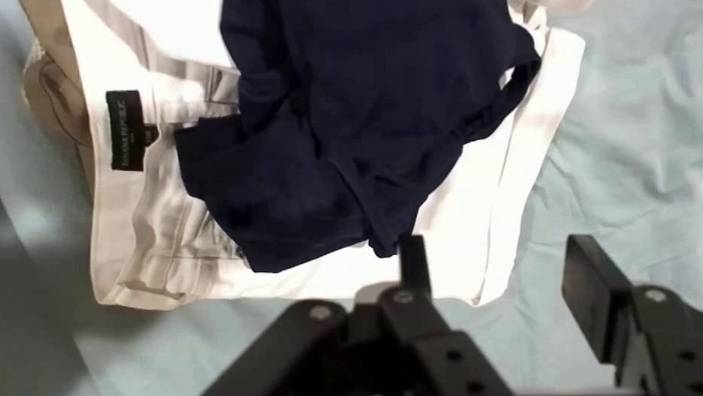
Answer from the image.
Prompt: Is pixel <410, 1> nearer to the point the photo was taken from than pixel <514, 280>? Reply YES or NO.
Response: YES

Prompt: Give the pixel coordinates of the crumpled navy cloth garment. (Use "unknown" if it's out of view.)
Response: <382, 68>

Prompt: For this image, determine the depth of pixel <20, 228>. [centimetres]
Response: approximately 44 centimetres

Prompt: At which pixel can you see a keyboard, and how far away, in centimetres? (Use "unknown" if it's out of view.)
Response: unknown

